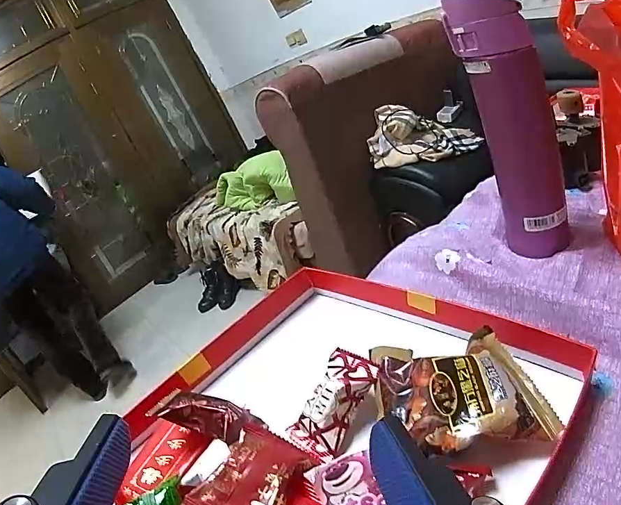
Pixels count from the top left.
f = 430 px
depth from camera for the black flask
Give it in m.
Can't see any black flask
